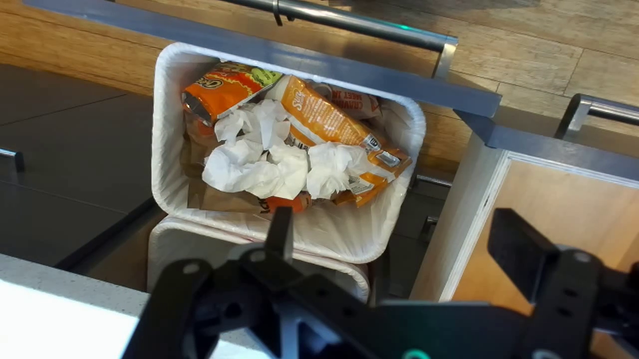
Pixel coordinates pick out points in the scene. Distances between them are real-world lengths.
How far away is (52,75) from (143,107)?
41.2 centimetres

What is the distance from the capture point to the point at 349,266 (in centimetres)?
58.1

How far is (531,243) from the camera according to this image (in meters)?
0.129

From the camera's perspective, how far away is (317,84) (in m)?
0.536

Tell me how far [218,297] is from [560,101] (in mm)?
1279

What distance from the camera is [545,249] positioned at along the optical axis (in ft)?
0.408

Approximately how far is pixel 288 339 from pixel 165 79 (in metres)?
0.495

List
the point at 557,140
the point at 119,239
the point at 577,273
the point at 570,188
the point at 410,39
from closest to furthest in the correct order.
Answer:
the point at 577,273, the point at 557,140, the point at 410,39, the point at 570,188, the point at 119,239

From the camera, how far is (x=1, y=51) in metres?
1.307

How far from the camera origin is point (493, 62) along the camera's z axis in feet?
3.585

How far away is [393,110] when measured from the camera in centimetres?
53.9

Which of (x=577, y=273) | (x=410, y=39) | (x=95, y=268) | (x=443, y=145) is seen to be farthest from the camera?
(x=443, y=145)

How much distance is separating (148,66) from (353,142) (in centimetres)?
104.4

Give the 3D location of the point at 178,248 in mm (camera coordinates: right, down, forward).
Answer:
(-247, 117, 630)

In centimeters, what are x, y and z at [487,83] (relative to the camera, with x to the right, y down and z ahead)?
(50.7, -29.8, 111.7)

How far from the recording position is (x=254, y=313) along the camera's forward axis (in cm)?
11.6

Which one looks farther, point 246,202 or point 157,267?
point 157,267

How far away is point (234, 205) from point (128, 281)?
0.719 ft

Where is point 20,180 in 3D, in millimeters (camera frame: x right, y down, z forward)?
(-492, -1, 598)

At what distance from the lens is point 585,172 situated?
313 millimetres

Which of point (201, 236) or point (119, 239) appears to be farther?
point (201, 236)

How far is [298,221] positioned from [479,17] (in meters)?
0.848

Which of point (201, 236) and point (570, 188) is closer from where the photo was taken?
point (570, 188)
